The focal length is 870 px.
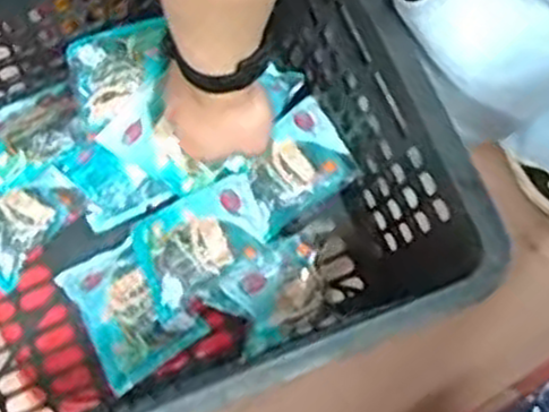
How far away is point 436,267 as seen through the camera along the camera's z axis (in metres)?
0.653

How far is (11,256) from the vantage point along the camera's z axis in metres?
0.740

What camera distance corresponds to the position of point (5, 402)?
2.446ft

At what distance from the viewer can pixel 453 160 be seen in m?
0.574

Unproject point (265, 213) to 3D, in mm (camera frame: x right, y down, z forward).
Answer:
(-8, 6, 743)

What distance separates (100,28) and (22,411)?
33.8cm

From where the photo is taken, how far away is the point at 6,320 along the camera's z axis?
2.520 ft

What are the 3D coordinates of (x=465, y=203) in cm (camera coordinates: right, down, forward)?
(11.8, -0.2, 56.6)

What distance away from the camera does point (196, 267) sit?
728 millimetres

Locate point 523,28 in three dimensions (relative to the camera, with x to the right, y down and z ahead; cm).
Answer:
(14.8, -10.7, 54.9)

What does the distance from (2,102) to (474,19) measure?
451 mm

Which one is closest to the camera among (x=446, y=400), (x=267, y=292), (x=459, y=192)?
(x=459, y=192)

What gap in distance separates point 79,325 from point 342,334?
31.6 cm

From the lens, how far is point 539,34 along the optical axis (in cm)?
55.2

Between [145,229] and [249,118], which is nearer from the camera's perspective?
[249,118]

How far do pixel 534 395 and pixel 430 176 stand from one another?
56.1cm

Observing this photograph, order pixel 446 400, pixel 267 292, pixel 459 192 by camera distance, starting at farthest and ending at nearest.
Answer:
1. pixel 446 400
2. pixel 267 292
3. pixel 459 192

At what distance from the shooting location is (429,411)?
121.8cm

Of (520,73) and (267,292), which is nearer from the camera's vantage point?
(520,73)

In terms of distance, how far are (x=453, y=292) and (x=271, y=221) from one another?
21.9 centimetres

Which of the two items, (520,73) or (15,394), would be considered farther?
(15,394)

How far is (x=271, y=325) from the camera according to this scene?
0.730 meters

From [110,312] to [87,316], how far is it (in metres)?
0.024
